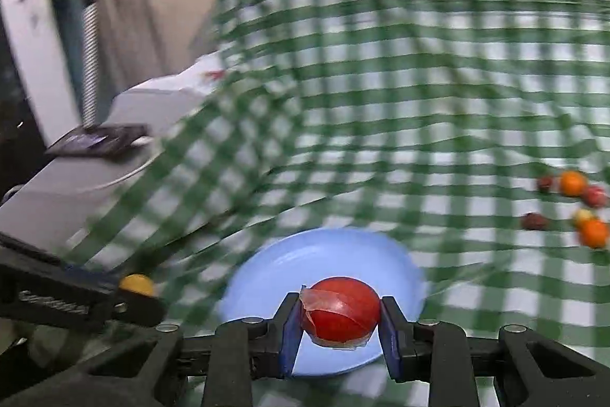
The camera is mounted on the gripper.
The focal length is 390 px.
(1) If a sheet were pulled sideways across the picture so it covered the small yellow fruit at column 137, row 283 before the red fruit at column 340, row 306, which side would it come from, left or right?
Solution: left
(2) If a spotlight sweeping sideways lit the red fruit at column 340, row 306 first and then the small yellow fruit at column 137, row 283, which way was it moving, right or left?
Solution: left
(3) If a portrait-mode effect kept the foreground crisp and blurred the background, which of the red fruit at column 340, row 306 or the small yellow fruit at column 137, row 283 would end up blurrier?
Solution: the small yellow fruit
